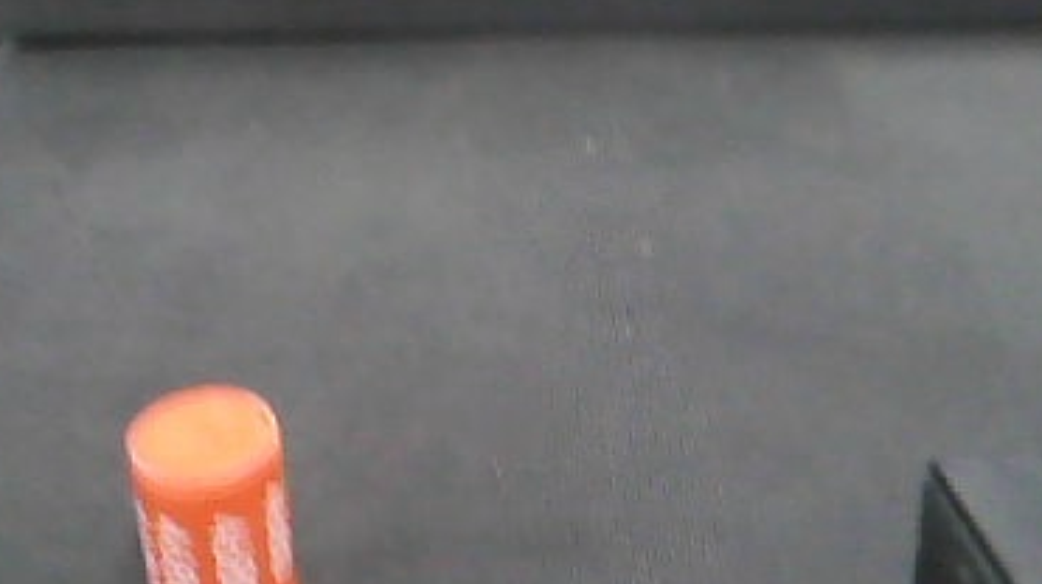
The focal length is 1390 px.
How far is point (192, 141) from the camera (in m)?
0.817
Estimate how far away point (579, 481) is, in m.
0.529
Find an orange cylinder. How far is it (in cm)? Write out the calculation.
Pixel: (206, 447)
Endpoints: (141, 542), (289, 523)
Span in pixels = sqrt((289 - 141)**2 + (542 - 523)**2) = 149 px
Actual span ~ 4.6 cm
Depth = focal length * actual span / span in pixels = 1390 * 4.6 / 149 = 42.9 cm
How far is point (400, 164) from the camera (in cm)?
77.8
